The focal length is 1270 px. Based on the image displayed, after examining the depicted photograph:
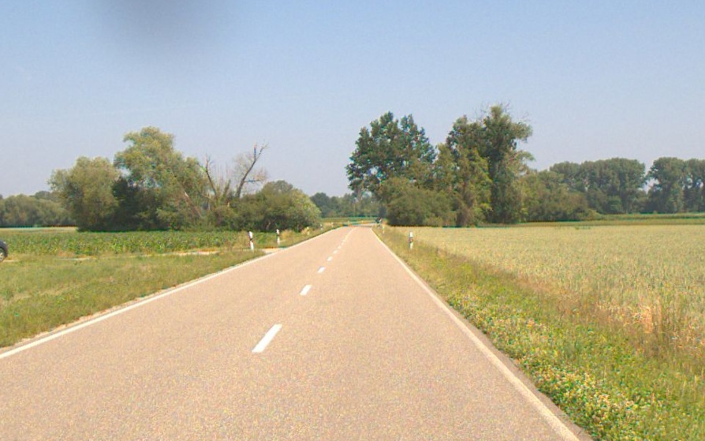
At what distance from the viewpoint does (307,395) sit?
11326mm

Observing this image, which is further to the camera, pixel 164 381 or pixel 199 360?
pixel 199 360

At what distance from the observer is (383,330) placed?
59.2 feet

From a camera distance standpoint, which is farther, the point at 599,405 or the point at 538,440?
the point at 599,405

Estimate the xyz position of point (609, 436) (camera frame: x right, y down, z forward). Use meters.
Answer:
(1.86, 1.49, 9.16)

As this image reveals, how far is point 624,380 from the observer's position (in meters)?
10.1

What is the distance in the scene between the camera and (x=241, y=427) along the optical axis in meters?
9.54

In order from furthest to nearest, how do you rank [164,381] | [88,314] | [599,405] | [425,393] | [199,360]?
[88,314]
[199,360]
[164,381]
[425,393]
[599,405]

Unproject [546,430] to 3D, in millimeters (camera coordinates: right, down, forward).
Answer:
(1455, 1499, 9524)

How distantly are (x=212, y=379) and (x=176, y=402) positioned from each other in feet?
4.91

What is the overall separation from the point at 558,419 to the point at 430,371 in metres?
3.26

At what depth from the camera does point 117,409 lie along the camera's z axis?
10.5 m

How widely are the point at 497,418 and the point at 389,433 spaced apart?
113cm

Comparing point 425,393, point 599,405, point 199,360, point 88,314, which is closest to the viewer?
point 599,405

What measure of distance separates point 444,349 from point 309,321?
437cm

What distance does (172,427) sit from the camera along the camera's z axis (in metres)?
9.51

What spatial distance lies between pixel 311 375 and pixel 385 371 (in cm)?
91

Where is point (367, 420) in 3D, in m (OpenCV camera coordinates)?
(0.11, 1.49, 9.97)

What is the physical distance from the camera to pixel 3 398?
11.2 metres

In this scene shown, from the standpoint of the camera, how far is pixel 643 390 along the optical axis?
32.6 ft

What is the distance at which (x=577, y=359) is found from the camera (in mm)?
12471

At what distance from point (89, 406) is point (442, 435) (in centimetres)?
313

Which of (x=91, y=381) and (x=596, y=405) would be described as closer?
(x=596, y=405)
